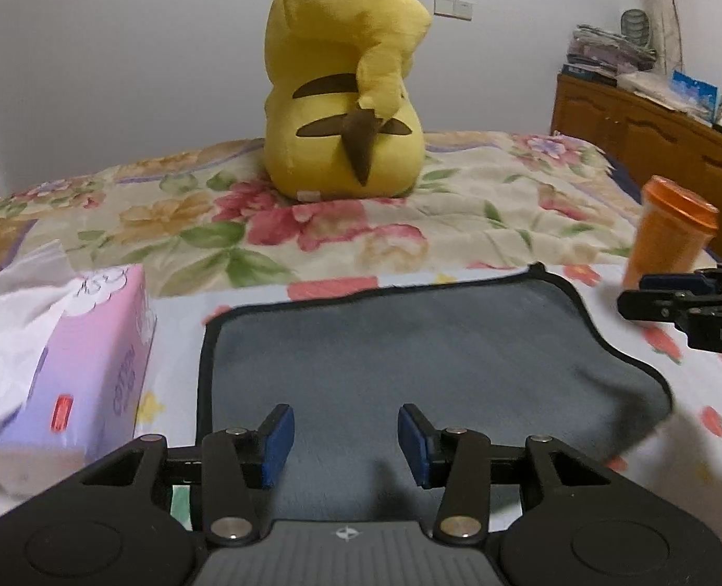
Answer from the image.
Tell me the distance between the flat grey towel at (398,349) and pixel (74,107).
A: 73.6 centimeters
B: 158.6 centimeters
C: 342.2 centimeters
B
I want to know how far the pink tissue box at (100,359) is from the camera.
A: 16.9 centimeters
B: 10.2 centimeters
A
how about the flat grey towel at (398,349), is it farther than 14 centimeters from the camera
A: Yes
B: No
A
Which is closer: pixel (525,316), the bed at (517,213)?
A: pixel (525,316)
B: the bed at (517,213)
A
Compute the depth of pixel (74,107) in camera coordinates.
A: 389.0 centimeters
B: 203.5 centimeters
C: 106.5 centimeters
C
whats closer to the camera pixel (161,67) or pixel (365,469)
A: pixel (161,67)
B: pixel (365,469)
B
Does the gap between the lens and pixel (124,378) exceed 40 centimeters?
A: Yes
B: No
B
